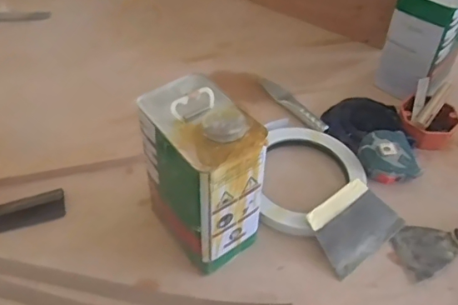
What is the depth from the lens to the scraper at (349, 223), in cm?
73.3
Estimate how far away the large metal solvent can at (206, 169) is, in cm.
66.2
